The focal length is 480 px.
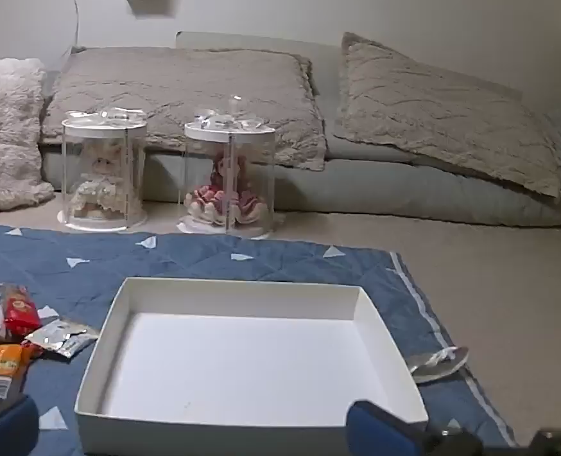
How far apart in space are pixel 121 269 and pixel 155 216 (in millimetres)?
339

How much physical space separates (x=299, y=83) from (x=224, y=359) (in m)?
0.94

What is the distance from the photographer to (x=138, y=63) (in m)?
1.22

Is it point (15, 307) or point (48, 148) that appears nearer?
point (15, 307)

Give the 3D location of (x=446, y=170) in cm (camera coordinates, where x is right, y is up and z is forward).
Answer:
(43.9, 15.8, 120.3)

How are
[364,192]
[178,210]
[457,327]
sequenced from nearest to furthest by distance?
[457,327] → [178,210] → [364,192]

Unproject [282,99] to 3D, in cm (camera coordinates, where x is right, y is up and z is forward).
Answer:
(1.1, 32.5, 118.5)

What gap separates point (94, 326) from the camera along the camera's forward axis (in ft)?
1.84

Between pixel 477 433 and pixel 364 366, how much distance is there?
163mm

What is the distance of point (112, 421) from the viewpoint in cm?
35.0

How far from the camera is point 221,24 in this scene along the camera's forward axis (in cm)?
134.0

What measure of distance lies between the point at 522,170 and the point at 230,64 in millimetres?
849

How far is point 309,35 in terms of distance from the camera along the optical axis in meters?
1.38

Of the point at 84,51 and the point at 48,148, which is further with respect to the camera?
the point at 84,51

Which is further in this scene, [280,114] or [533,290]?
[280,114]

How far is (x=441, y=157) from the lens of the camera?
1185mm

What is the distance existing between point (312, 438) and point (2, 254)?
60.8cm

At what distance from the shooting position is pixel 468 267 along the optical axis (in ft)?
3.02

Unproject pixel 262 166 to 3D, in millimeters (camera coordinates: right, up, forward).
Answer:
(-34, 121, 941)

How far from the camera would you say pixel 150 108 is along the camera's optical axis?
1077 mm

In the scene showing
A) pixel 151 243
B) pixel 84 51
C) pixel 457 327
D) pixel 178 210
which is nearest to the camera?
pixel 457 327

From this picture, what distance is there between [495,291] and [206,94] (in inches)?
31.13

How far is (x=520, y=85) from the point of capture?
4.904 ft
